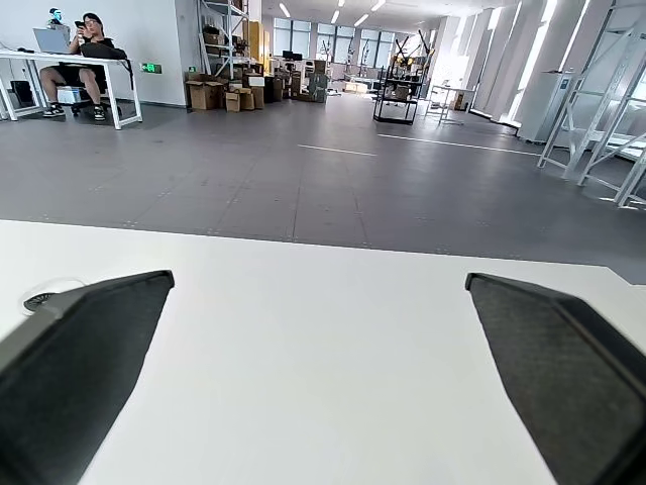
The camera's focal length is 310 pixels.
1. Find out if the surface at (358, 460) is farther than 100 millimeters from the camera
Yes
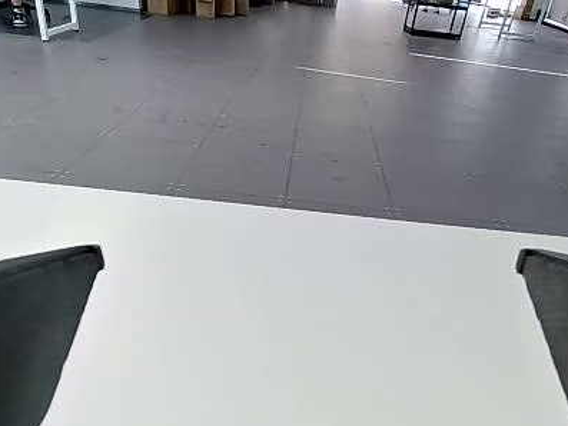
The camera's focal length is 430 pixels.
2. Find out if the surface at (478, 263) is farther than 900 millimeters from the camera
No
